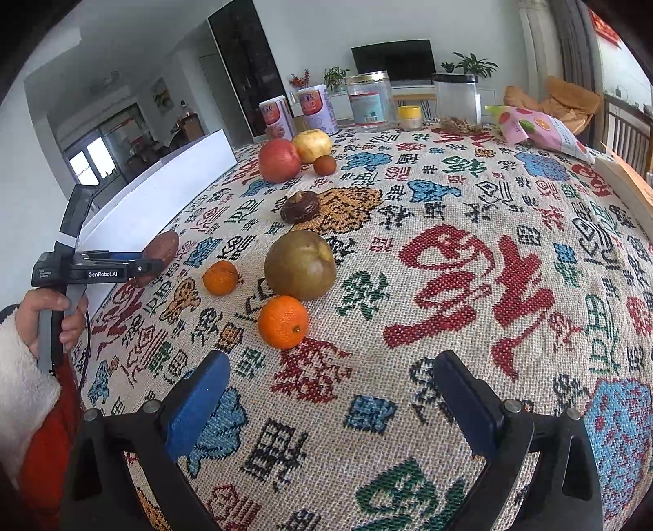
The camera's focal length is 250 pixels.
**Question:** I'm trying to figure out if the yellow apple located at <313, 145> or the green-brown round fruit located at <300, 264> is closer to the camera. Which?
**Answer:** The green-brown round fruit.

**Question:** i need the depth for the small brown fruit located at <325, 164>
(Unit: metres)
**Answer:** 0.310 metres.

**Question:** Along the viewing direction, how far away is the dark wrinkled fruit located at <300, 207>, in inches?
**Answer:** 9.5 inches.

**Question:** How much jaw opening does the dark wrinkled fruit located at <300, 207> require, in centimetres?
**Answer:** 4.3 centimetres.

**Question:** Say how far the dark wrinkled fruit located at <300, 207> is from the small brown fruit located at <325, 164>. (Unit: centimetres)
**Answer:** 11.0 centimetres.

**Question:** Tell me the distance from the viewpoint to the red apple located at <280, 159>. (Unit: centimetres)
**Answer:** 30.6 centimetres.

